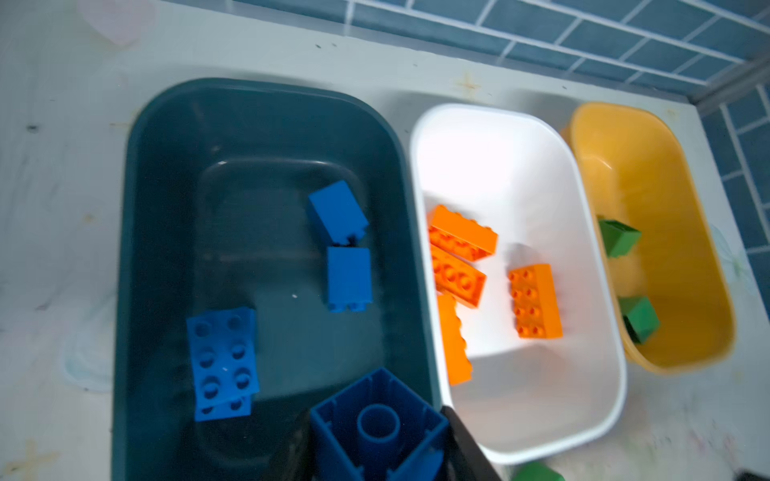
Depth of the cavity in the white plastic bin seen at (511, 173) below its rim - 2.5 inches
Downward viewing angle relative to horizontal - 66°
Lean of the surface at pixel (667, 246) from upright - 3°
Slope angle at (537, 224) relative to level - 84°
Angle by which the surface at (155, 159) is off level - 83°
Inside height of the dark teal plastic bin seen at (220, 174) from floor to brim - 2.5 inches
